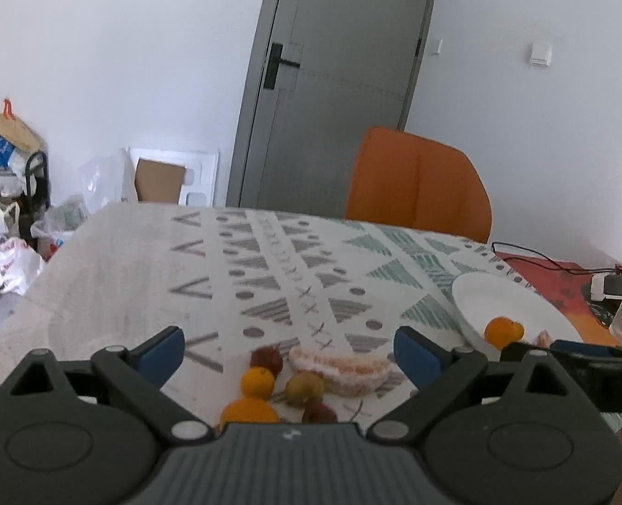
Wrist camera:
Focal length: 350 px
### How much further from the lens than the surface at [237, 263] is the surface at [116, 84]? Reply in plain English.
91.6 cm more distance.

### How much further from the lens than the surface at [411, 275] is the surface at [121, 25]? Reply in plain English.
70.8 cm more distance.

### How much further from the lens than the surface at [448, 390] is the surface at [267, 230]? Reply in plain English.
41.4 cm more distance.

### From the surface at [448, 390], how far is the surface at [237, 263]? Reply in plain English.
About 33.7 cm, straight-line.

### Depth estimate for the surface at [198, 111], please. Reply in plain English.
The surface at [198, 111] sits about 149.4 cm away.

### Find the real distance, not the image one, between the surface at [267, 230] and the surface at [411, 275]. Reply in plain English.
~21.3 cm

